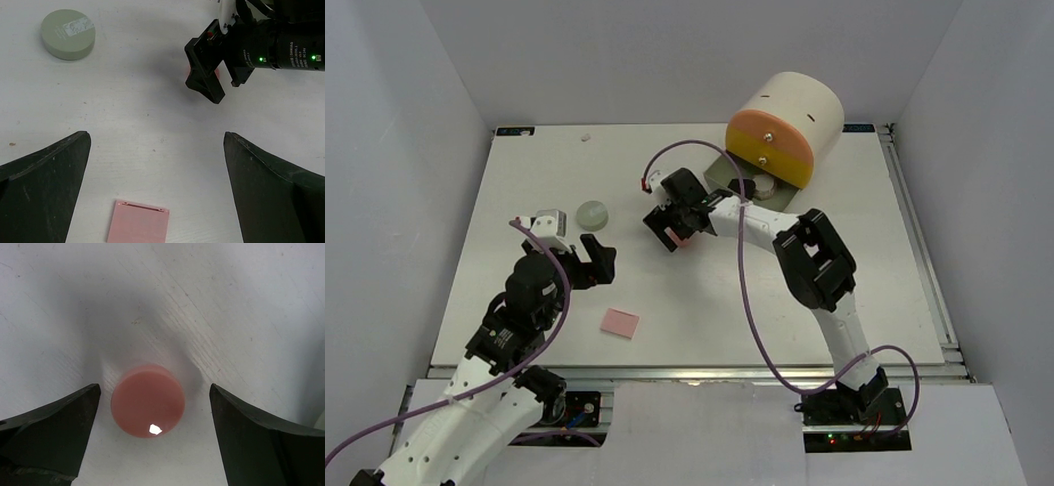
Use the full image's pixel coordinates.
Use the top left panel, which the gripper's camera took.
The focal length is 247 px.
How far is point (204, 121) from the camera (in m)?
0.406
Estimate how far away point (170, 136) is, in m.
0.379
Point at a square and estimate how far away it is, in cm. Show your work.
Location: (138, 225)
Endpoints: (111, 221), (167, 230)
Size in pixels = sqrt((167 - 111)^2 + (230 - 221)^2) = 57 px
True size: about 7.4 cm
Depth = focal length * true size / size in pixels = 247 * 7.4 / 57 = 32.1 cm
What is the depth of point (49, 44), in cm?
34.4
